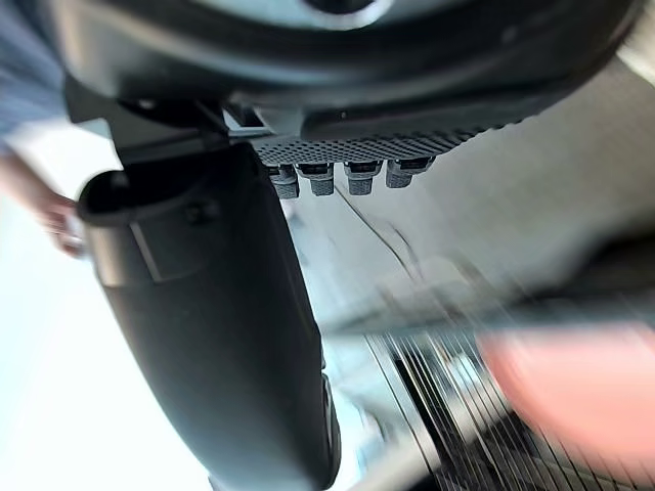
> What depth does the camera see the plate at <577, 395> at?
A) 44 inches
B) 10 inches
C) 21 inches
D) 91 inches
B
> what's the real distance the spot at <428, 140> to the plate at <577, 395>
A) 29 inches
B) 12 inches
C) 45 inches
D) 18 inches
B
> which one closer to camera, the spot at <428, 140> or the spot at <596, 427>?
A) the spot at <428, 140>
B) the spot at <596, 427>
A
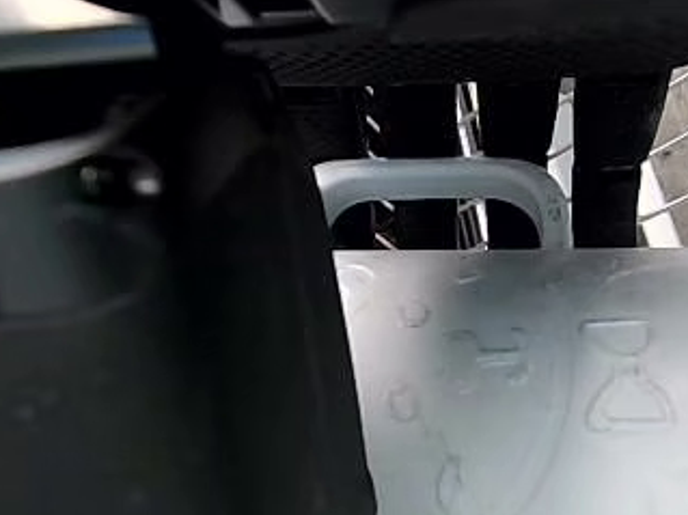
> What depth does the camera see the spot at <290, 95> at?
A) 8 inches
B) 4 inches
B
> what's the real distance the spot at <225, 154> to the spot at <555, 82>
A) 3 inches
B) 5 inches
A
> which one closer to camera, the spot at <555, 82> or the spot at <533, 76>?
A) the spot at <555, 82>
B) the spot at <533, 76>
B
